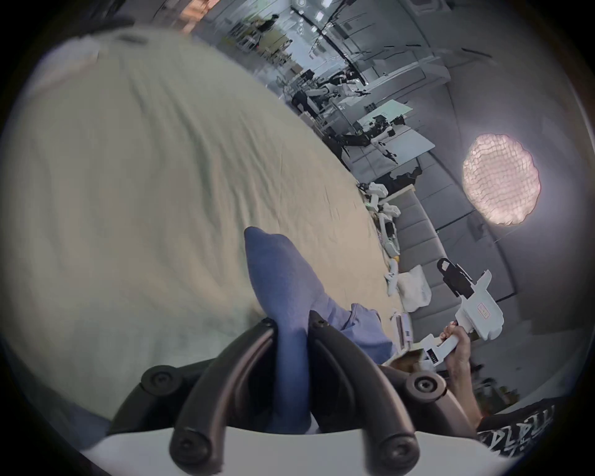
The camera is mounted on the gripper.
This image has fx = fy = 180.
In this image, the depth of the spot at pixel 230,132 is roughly 301 mm.
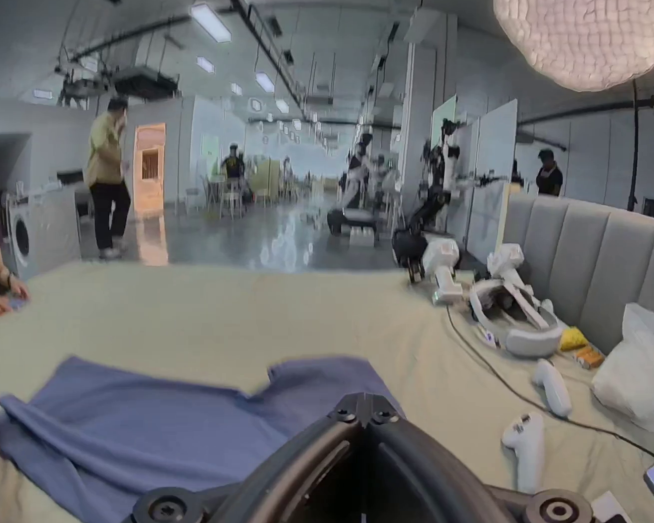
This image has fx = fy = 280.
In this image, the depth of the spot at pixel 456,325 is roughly 637 mm.
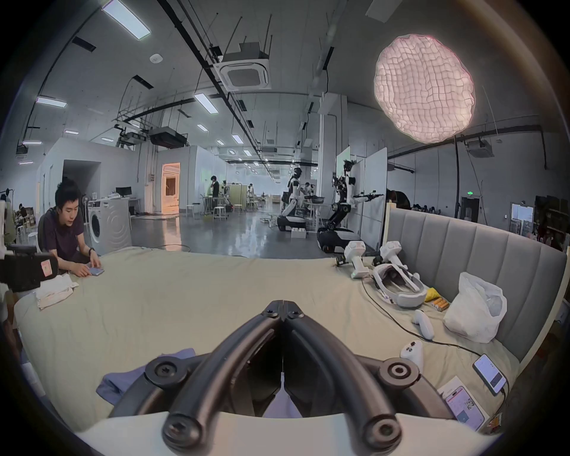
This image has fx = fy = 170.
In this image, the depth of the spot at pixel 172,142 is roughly 5412 mm.
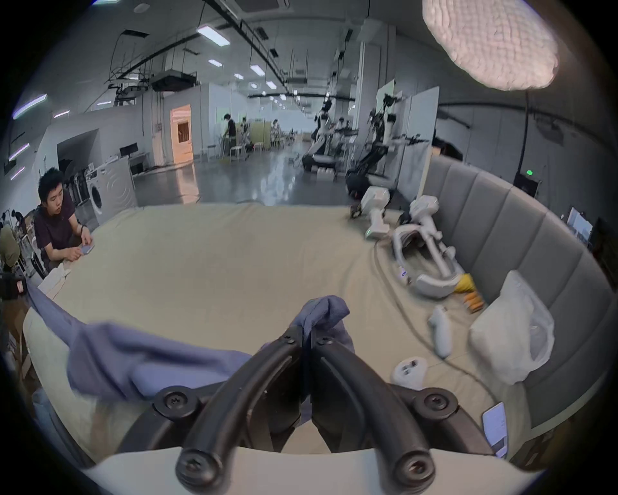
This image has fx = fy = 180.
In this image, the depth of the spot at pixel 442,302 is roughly 418 mm.
